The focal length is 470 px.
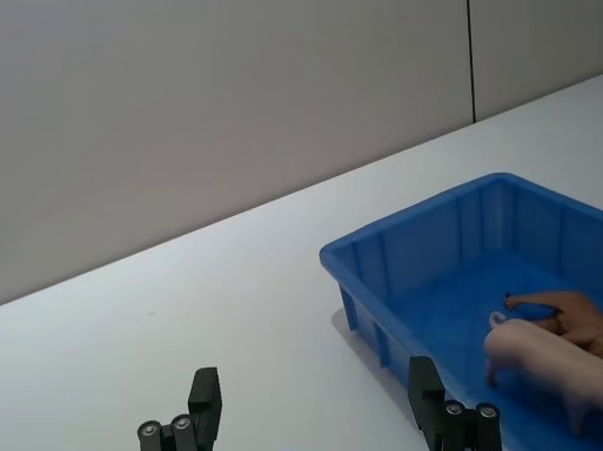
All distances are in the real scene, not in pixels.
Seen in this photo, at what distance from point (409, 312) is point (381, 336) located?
0.177 ft

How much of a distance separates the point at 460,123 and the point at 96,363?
54.5 centimetres

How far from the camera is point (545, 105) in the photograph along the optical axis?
0.66 metres

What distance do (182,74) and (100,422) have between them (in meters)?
0.34

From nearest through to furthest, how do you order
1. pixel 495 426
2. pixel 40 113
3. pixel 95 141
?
pixel 495 426 < pixel 40 113 < pixel 95 141

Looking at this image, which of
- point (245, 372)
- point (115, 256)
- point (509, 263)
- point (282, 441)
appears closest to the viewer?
point (282, 441)

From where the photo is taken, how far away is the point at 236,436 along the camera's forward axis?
30.9 centimetres

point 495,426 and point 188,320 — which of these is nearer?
point 495,426

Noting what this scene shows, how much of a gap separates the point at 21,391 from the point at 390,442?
29.4 centimetres

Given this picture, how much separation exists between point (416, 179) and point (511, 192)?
0.20 meters

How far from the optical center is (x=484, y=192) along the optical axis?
0.37 meters

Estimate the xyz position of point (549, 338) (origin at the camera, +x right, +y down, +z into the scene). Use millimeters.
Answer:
(134, 61, 254)

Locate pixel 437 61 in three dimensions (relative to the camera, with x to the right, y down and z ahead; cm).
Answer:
(17.7, -21.3, 60.3)

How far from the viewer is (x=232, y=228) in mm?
550

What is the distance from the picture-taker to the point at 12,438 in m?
0.32

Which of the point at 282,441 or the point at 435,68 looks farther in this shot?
the point at 435,68

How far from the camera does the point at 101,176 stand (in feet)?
1.63

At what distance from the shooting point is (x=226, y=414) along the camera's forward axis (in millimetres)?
325

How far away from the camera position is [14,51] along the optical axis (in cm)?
42.5

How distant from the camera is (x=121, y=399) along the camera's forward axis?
1.116ft

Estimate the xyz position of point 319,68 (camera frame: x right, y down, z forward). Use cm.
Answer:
(2.1, -18.5, 54.6)

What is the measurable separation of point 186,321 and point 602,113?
0.57 m

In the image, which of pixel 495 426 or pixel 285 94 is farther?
pixel 285 94
